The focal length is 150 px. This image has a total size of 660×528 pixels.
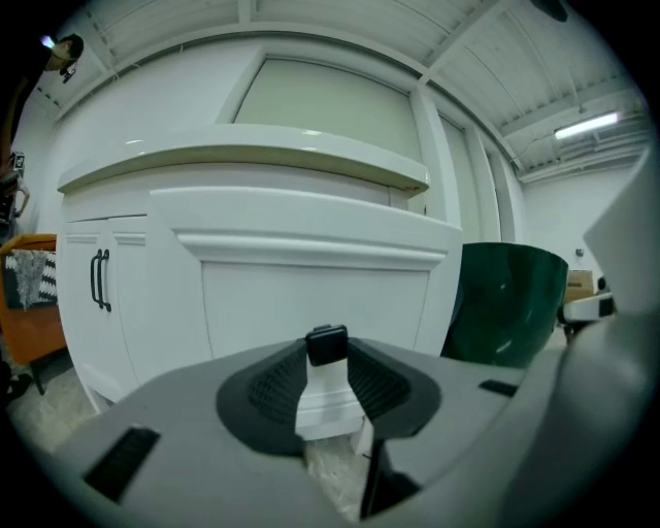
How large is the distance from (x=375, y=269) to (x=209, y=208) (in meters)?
0.148

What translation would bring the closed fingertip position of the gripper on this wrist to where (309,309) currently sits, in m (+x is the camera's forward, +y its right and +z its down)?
(0.017, -0.024, -0.014)

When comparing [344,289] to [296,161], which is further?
[296,161]

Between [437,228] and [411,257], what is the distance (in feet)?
0.155

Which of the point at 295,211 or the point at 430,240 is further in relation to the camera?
the point at 430,240

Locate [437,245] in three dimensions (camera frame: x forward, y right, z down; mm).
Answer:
(144, 114, -18)

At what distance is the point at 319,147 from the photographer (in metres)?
0.201

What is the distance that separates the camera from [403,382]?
5.6 centimetres

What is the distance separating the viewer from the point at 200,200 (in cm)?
10.0

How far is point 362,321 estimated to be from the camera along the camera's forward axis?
0.137 meters

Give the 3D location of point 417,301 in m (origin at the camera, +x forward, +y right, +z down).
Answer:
(0.146, 0.091, 0.040)

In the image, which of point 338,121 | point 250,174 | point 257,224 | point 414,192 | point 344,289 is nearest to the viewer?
point 257,224

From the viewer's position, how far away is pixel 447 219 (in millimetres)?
963

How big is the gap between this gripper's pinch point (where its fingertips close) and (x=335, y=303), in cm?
2.8

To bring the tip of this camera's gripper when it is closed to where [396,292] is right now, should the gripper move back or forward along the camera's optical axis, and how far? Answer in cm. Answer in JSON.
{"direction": "forward", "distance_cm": 3.1}

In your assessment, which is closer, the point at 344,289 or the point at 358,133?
the point at 344,289

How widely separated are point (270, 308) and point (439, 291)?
173 mm

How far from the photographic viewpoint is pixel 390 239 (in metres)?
0.132

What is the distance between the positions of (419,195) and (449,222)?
335mm

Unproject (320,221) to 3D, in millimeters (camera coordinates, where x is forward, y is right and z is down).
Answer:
(119, -7, -33)

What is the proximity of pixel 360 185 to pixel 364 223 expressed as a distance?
0.567 feet

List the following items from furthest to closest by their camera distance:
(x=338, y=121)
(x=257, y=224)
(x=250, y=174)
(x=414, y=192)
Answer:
(x=338, y=121) > (x=414, y=192) > (x=250, y=174) > (x=257, y=224)

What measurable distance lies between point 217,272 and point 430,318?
215mm

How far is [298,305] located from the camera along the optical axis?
0.409ft

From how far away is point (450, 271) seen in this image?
15.0 cm

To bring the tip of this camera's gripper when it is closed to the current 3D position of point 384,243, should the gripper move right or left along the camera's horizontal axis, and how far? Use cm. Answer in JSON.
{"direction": "right", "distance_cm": 4.0}

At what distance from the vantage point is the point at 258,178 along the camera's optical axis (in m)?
0.214
